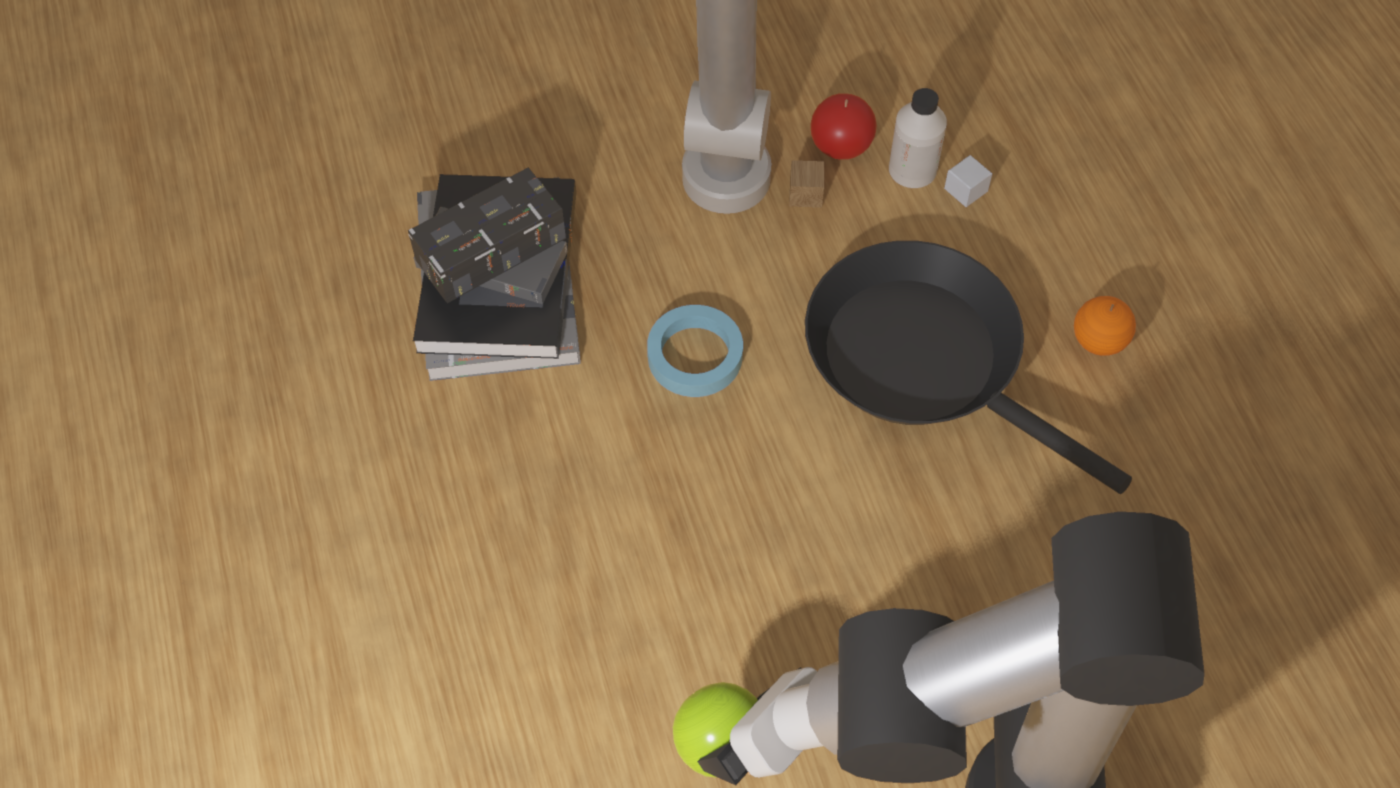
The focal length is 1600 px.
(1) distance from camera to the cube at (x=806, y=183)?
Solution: Along the camera's viewing axis, the cube at (x=806, y=183) is 6.1 ft out.
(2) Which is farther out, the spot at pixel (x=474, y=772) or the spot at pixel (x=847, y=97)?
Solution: Given the spot at pixel (x=474, y=772) and the spot at pixel (x=847, y=97), the farther one from the lens is the spot at pixel (x=847, y=97).
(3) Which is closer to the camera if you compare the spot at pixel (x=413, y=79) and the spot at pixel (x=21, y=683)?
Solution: Between the spot at pixel (x=413, y=79) and the spot at pixel (x=21, y=683), the lens is nearest to the spot at pixel (x=21, y=683).
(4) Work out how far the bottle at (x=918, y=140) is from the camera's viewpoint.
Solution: The z-distance from the camera to the bottle at (x=918, y=140) is 6.0 ft.
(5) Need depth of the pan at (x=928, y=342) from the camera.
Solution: The estimated depth of the pan at (x=928, y=342) from the camera is 5.9 ft.
